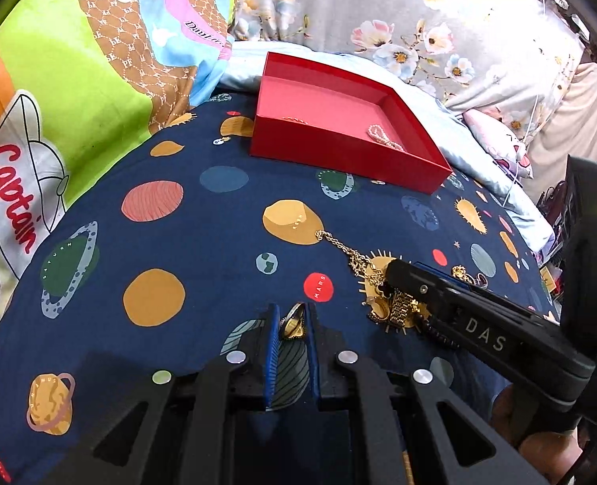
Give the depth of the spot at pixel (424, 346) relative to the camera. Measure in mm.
roughly 140 mm
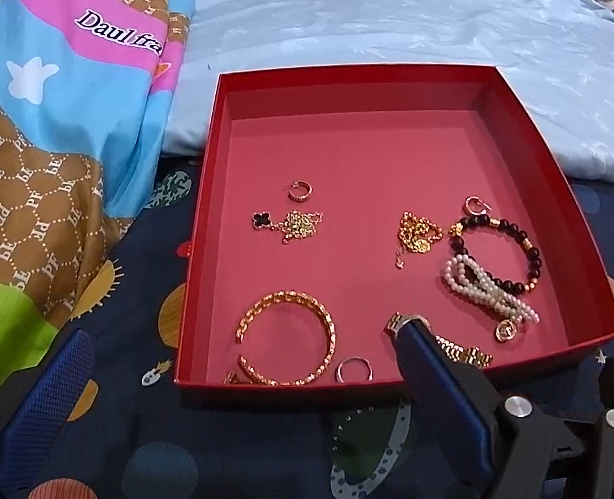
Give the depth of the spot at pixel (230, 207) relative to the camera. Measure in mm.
roughly 280 mm
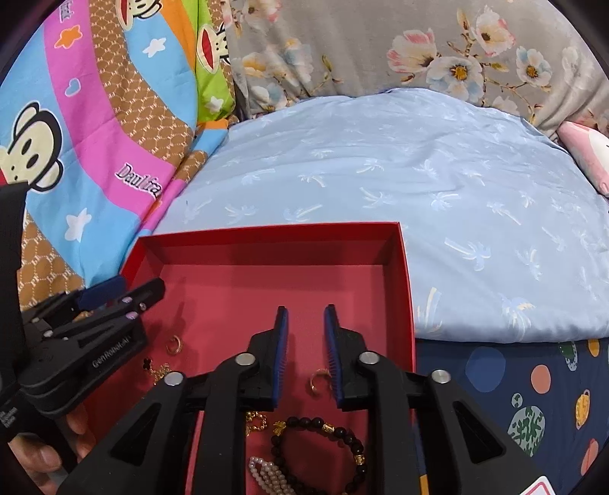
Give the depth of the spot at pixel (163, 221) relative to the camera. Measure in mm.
roughly 302 mm
